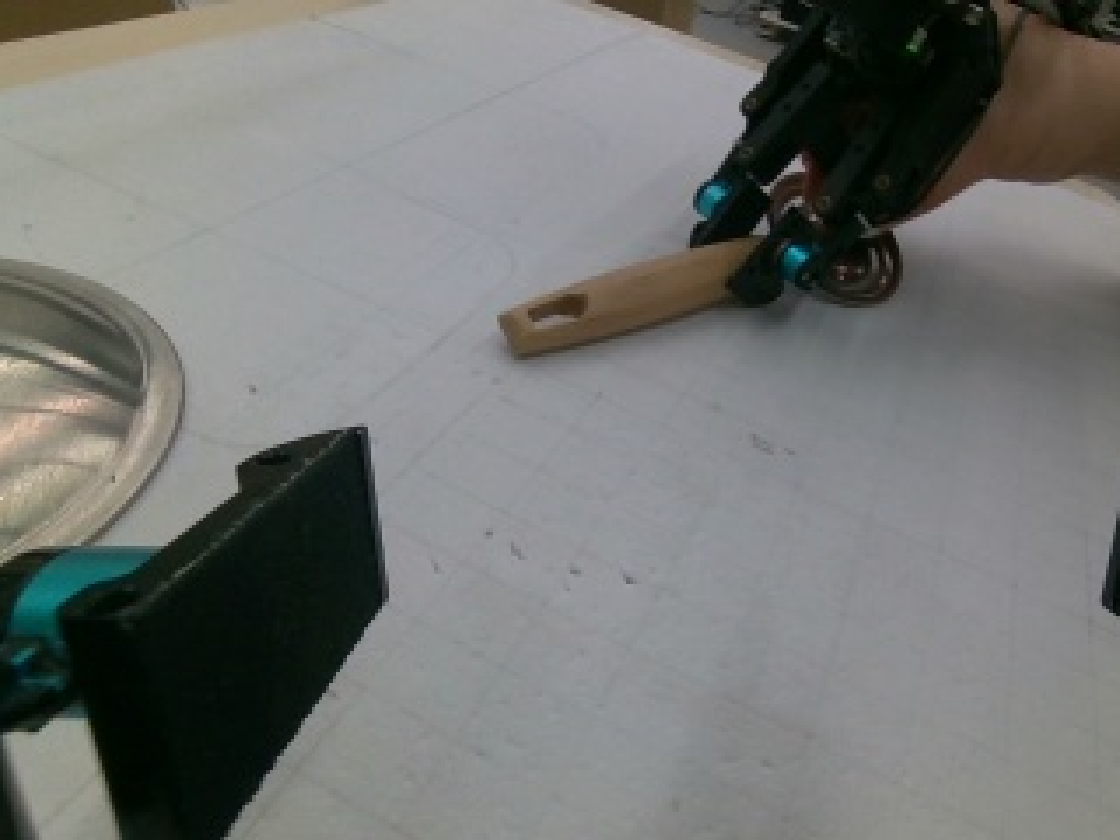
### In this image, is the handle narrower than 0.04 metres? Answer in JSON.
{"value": true}

